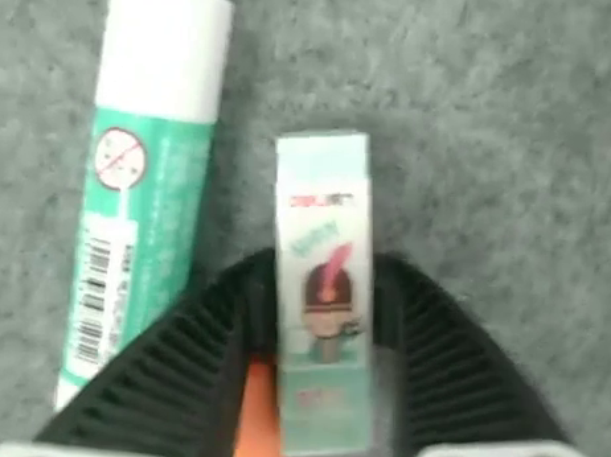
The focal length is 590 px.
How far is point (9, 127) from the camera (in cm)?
10.9
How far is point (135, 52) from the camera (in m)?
0.093
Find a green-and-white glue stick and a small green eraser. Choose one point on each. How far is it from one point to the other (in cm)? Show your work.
Green-and-white glue stick: at (144, 175), depth: about 9.4 cm
Small green eraser: at (323, 188), depth: about 10.0 cm
Difference across the image: about 2.8 cm
Depth difference = 10.0 - 9.4 = 0.6 cm
Distance = sqrt(difference across the image^2 + depth difference^2) = sqrt(2.8^2 + 0.6^2) = 2.9 cm
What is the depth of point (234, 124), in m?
0.114
